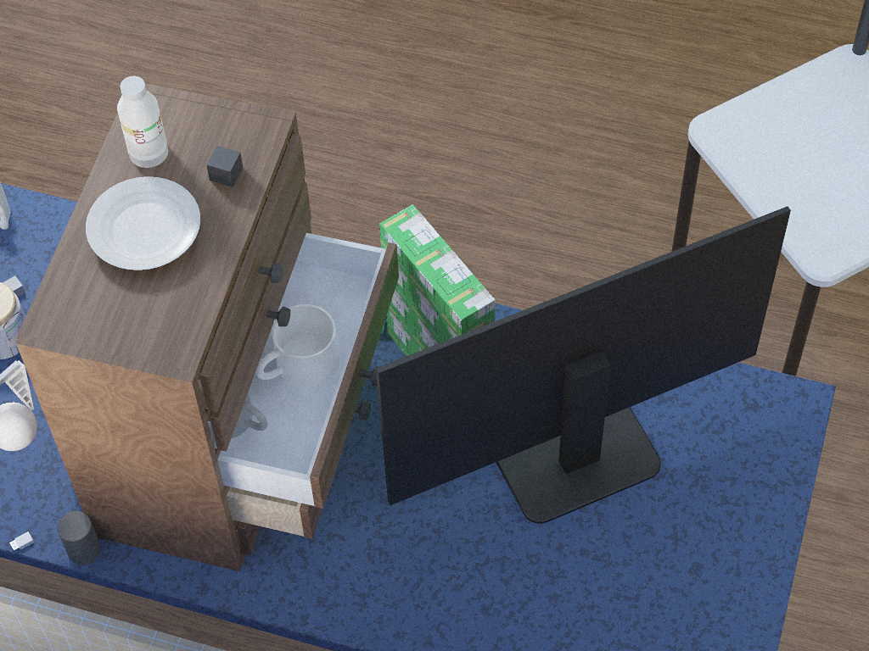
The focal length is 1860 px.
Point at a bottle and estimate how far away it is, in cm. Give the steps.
Position in the image: (142, 124)
Endpoints: (121, 126), (161, 116)
Apparent size = √((161 - 121)² + (126 - 116)²) = 41 px
True size ≈ 5.0 cm
Distance = focal length × true size / apparent size = 1860 × 5.0 / 41 = 226.8 cm
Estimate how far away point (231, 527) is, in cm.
254.0
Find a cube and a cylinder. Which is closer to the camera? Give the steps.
Cube: pixel (224, 166), depth ≈ 233.1 cm
Cylinder: pixel (79, 537), depth ≈ 259.0 cm
Depths: 233.1 < 259.0
Closer to the camera: cube
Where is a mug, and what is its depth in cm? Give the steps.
Position in the image: (304, 347)
Endpoints: (294, 384), (309, 304)
Apparent size = √((309 - 294)² + (384 - 304)²) = 81 px
True size ≈ 11.1 cm
Distance = focal length × true size / apparent size = 1860 × 11.1 / 81 = 254.9 cm
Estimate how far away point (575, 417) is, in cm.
257.2
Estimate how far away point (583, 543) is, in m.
2.658
